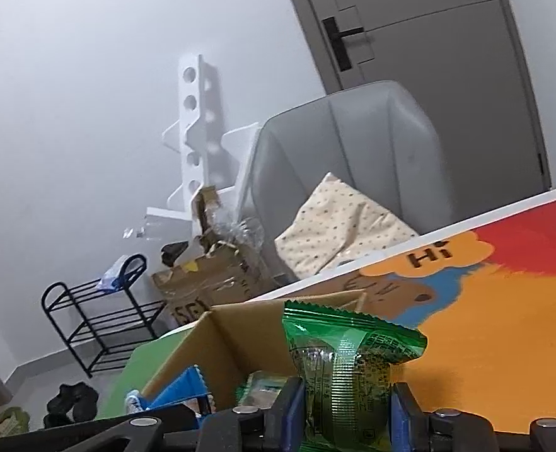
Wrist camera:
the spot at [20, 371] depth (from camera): 2.654 meters
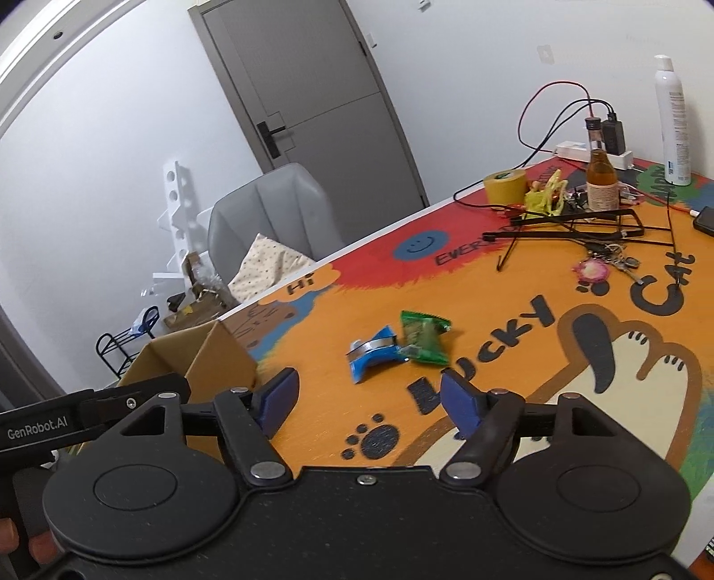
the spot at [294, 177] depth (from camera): 1.100 meters
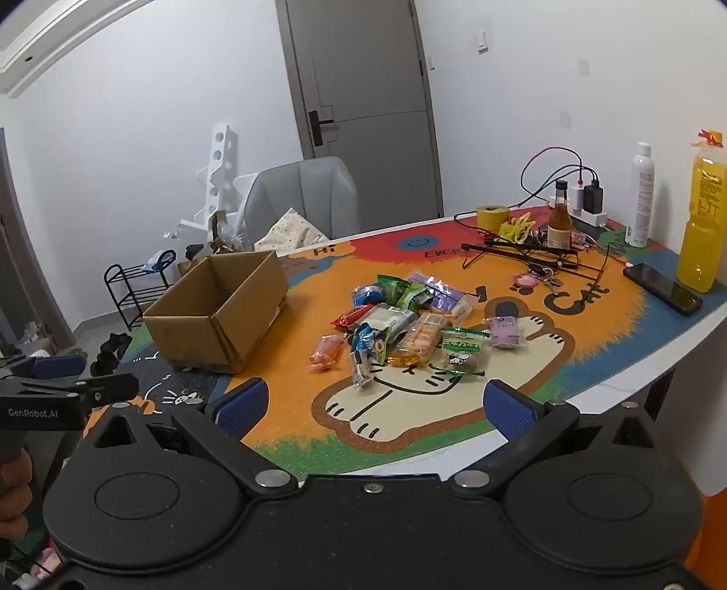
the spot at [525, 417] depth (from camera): 0.096 meters
